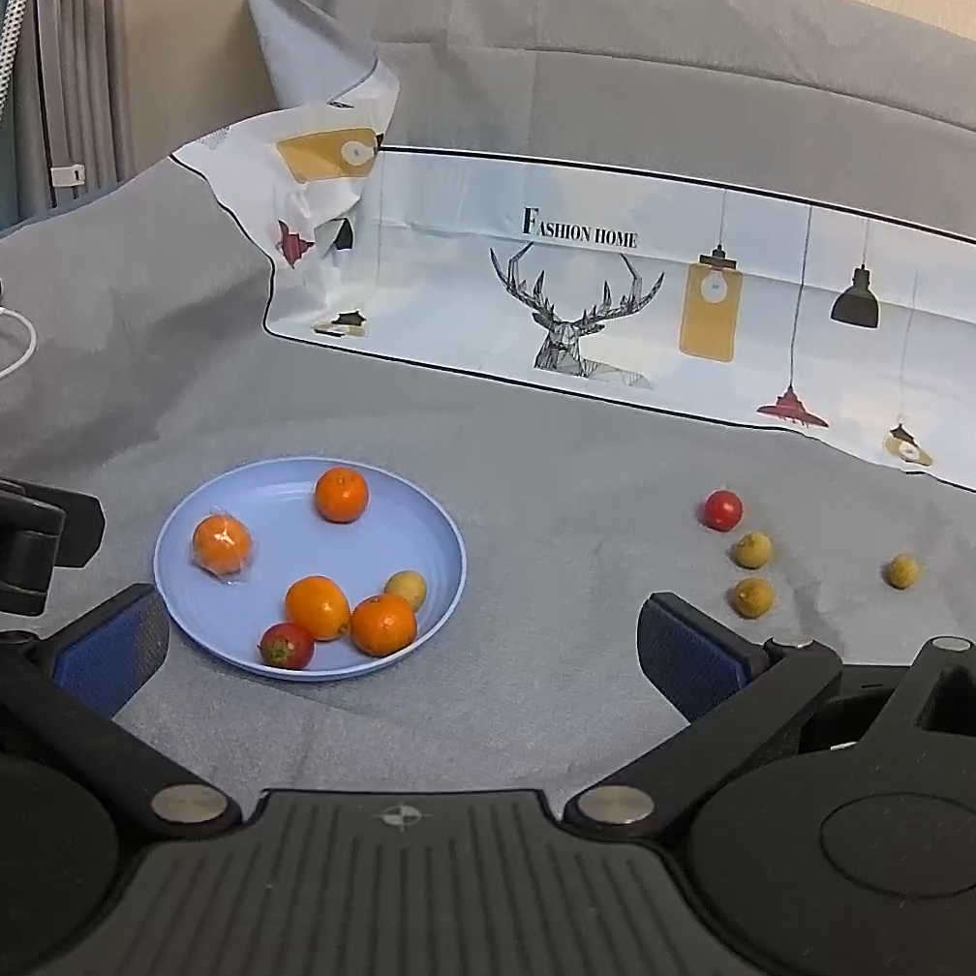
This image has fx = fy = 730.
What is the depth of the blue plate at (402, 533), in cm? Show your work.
True size ≈ 19.7 cm
Edges: (155, 550), (462, 588)
Size in pixels = √((462 − 155)² + (588 − 550)²) = 309 px
Distance from the camera = focal length × true size ÷ size in pixels = 730 × 19.7 ÷ 309 = 46.5 cm
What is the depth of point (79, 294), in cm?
49.2
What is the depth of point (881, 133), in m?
0.602
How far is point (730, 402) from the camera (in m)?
0.676
